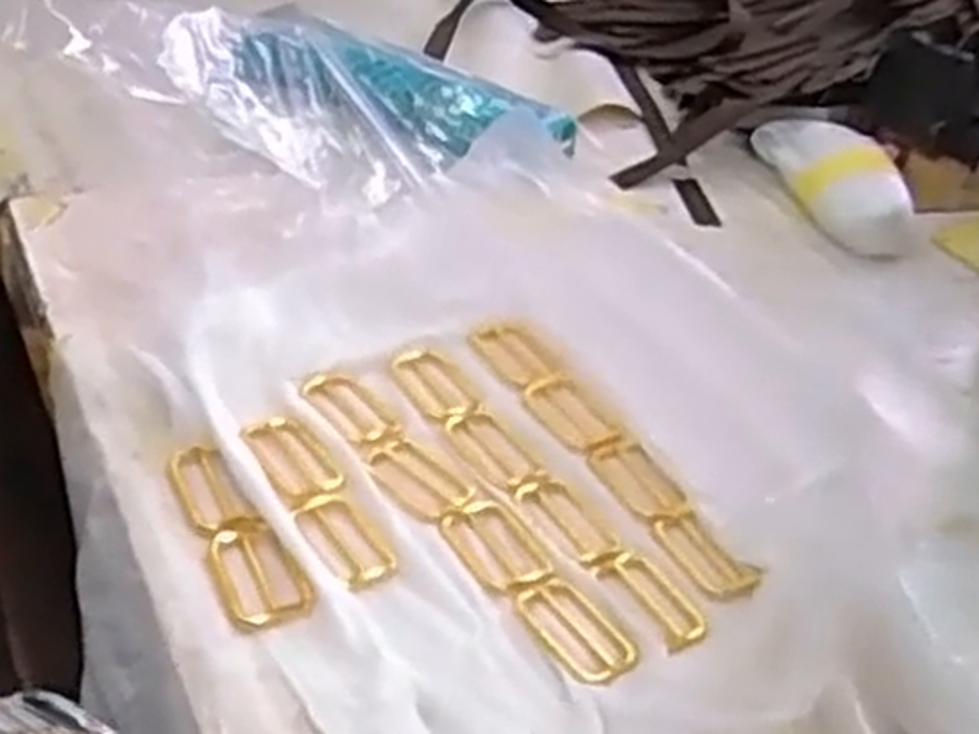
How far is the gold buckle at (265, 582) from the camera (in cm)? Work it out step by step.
Opposite edges: (222, 526), (274, 629)
Physical size ≈ 4.2 cm
Size in the image = √((274 − 222)² + (629 − 526)²) = 115 px
Focal length ≈ 1280 px
Distance from the camera = focal length × physical size / size in the image = 1280 × 4.2 / 115 = 46.7 cm
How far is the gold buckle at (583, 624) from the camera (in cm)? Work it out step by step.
Opposite edges: (524, 587), (618, 680)
Physical size ≈ 4.8 cm
Size in the image = √((618 − 524)² + (680 − 587)²) = 132 px
Distance from the camera = focal length × physical size / size in the image = 1280 × 4.8 / 132 = 46.5 cm
